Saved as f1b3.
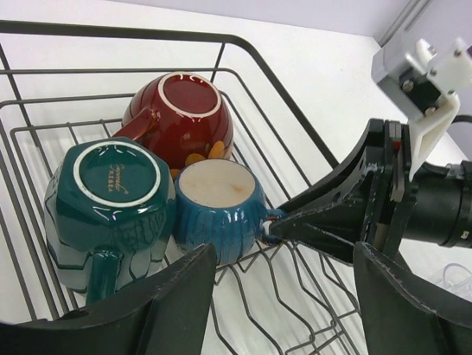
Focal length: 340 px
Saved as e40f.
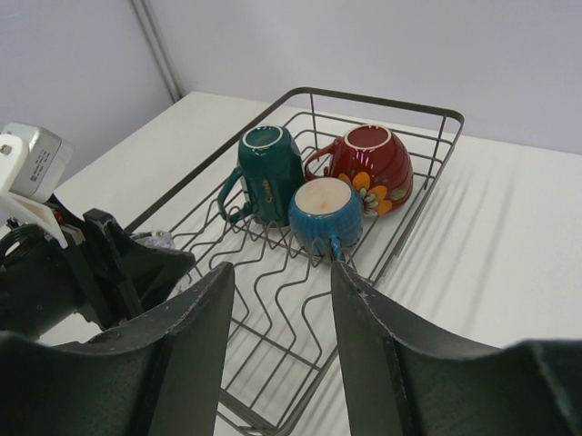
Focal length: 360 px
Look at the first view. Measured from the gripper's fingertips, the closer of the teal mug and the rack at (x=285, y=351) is the teal mug.
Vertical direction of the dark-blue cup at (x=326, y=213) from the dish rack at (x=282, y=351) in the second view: up
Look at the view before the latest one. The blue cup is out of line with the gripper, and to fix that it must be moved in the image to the right.
